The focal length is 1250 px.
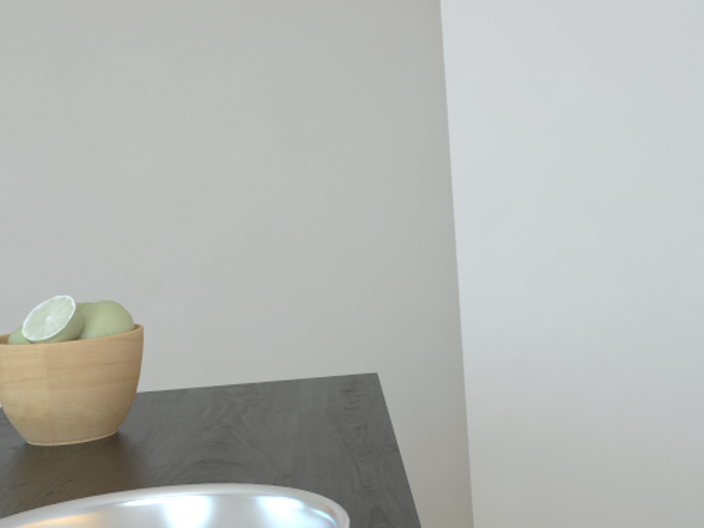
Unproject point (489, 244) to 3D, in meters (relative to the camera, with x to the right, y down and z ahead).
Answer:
(0.33, -0.05, 2.98)

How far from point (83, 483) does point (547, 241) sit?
1.71 meters

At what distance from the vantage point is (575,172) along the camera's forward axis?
2975 millimetres

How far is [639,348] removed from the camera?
3011mm

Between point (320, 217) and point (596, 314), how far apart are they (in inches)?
59.9

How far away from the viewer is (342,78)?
429 centimetres

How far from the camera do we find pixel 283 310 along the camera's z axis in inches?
171

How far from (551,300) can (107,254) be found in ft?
6.10

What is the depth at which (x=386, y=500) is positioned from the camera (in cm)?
130

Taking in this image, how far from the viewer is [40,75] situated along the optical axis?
14.0 feet

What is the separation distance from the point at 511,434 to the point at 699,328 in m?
0.53

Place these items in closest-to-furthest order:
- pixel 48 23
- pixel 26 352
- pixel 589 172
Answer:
pixel 26 352, pixel 589 172, pixel 48 23

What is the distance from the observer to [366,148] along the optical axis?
4.31 metres

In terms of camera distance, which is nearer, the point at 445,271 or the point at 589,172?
the point at 589,172

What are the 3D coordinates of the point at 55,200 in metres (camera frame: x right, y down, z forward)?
(-0.99, -0.22, 4.30)

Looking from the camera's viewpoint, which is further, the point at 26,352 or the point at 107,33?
the point at 107,33

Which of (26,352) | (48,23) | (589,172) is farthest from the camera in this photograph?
(48,23)

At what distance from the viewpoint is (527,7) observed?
2.94 m

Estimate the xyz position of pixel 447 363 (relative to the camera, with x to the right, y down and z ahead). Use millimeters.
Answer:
(333, 346, 4372)

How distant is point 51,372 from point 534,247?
5.11 feet

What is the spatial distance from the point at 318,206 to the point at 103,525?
9.74ft

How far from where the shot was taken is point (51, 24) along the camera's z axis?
4257 millimetres

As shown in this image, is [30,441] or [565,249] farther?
[565,249]
